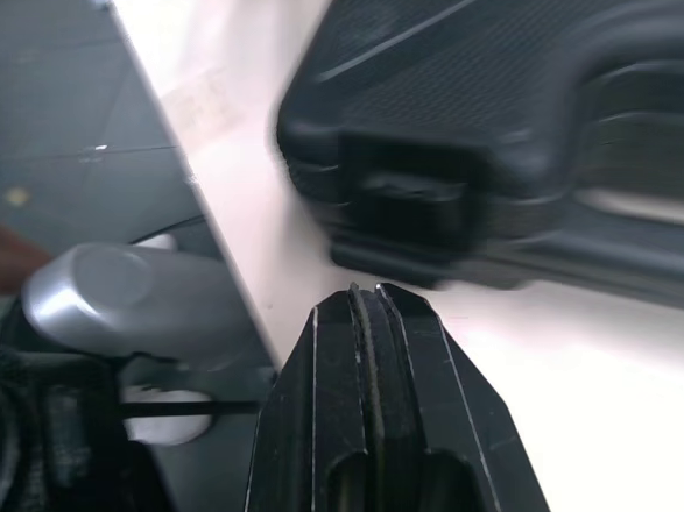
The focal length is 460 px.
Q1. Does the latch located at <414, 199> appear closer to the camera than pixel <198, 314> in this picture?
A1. Yep.

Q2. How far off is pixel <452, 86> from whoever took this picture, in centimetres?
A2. 9.5 centimetres.

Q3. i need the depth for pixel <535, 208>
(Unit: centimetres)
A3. 9.0 centimetres.

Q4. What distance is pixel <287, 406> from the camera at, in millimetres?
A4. 62 millimetres.

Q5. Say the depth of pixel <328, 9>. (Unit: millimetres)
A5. 116 millimetres.

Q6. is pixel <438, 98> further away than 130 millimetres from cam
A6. Nope.

